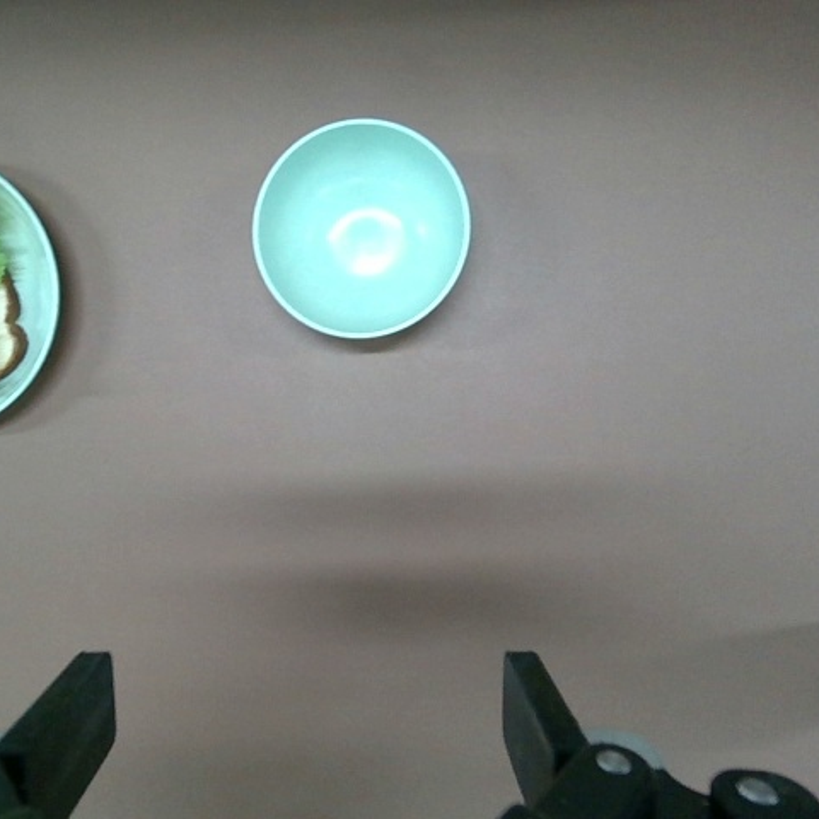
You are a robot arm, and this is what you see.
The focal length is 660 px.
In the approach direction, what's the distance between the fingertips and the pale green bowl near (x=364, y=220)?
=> 302 millimetres
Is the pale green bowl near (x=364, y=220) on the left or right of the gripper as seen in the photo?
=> Right
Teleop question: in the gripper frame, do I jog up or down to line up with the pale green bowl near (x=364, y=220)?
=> Up
